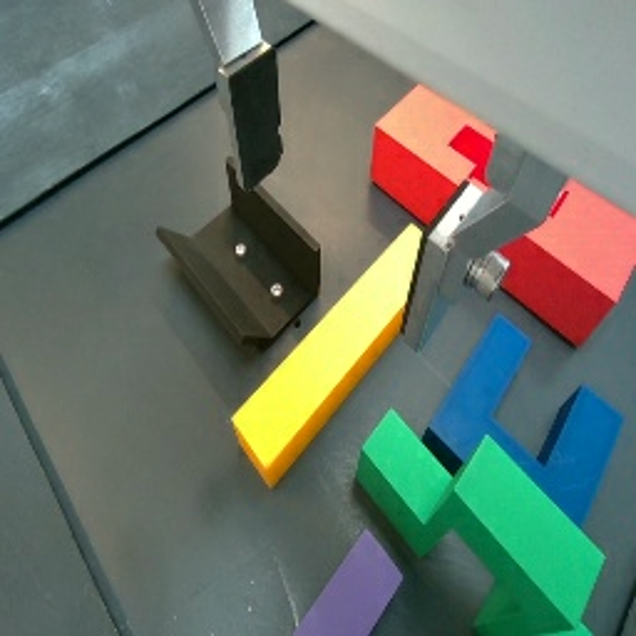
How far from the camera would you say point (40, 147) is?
about 15.7 inches
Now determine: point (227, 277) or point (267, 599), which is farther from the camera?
point (227, 277)
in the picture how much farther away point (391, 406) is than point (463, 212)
about 7.7 inches
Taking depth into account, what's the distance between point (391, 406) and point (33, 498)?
about 10.3 inches
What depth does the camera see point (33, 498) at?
about 10.3 inches
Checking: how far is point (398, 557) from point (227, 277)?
about 8.8 inches
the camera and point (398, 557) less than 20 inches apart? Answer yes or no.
yes
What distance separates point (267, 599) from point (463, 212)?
about 8.8 inches
